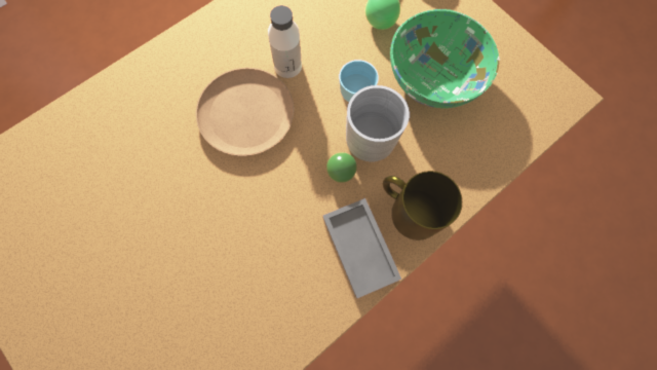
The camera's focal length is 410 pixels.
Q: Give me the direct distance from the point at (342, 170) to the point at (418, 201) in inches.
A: about 4.8 inches
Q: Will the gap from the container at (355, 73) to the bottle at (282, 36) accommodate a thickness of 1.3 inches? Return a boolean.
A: true
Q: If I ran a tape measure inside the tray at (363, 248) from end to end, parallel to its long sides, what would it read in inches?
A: about 4.2 inches
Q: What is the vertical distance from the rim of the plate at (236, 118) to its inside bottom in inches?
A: about 0.5 inches
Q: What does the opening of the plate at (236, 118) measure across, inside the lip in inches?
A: about 5.6 inches
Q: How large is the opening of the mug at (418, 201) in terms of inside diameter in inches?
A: about 2.8 inches
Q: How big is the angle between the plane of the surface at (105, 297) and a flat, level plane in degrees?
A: about 0 deg
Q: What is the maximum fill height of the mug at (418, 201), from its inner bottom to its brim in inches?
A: about 3.2 inches
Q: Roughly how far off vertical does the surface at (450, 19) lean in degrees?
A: about 11 deg
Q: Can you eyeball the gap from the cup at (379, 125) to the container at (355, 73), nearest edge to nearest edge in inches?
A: about 0.7 inches
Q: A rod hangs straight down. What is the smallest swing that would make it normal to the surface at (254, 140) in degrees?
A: about 1 deg
